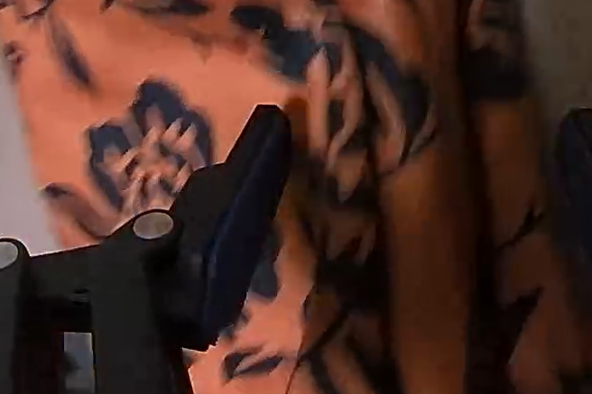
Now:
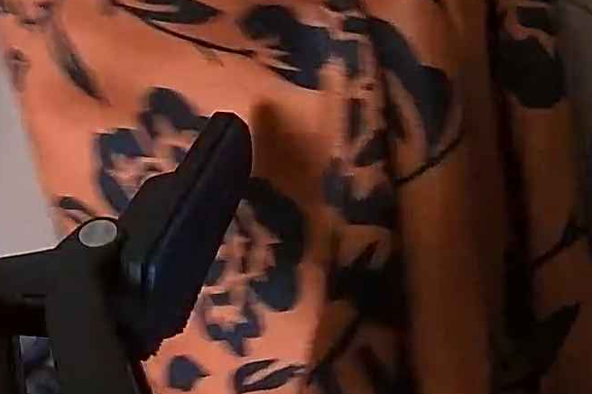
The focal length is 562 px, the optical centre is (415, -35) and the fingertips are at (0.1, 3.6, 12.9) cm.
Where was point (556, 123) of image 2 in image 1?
[518, 116]
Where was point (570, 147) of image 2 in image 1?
[532, 140]
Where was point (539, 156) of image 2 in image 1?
[500, 149]
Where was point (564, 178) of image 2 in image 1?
[525, 170]
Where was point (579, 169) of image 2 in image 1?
[540, 160]
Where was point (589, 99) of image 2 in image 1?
[548, 94]
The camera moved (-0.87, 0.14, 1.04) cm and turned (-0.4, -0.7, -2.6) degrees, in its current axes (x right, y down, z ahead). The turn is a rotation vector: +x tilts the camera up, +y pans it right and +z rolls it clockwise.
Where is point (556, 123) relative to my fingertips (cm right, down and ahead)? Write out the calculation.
In image 1: (518, 116)
Lens distortion: too large to triangulate
Depth ≈ 11.9 cm
Right of the camera ≈ 3.1 cm
Down from the camera ≈ 3.5 cm
From the fingertips = (right, down, depth) - fingertips = (3.1, 3.5, 11.9) - (0.1, 3.6, 12.9) = (3.0, -0.1, -1.0) cm
Would closing now pinch that exact spot? maybe
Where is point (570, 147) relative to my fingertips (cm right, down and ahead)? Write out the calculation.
In image 1: (532, 140)
Lens distortion: too large to triangulate
Depth ≈ 11.9 cm
Right of the camera ≈ 3.5 cm
Down from the camera ≈ 4.1 cm
From the fingertips = (right, down, depth) - fingertips = (3.5, 4.1, 11.9) - (0.1, 3.6, 12.9) = (3.4, 0.5, -1.0) cm
Would closing now pinch that exact spot? maybe
